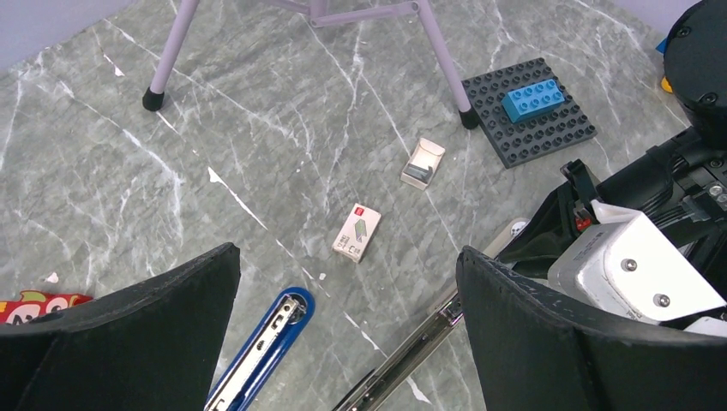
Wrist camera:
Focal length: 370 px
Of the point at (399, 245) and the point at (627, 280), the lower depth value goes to the point at (627, 280).
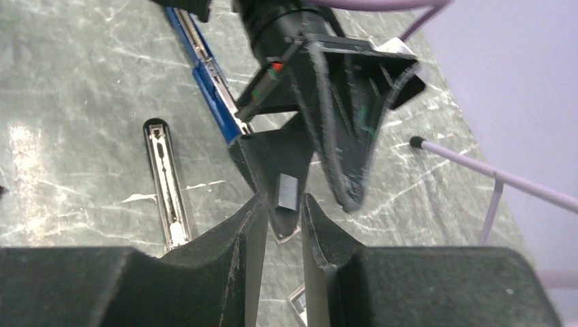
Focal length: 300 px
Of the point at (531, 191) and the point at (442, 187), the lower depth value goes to the point at (531, 191).
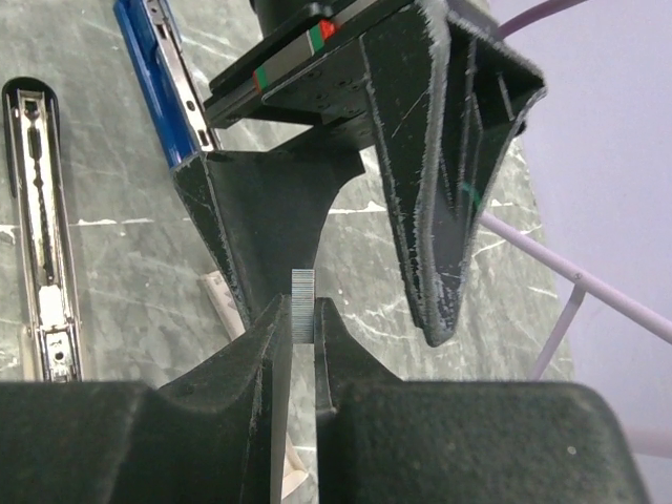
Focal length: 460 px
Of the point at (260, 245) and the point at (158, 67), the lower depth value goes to the point at (260, 245).
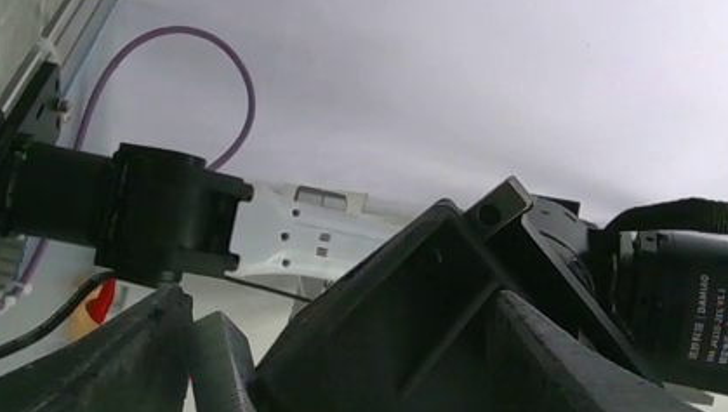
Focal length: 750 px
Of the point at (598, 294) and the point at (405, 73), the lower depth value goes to the point at (598, 294).
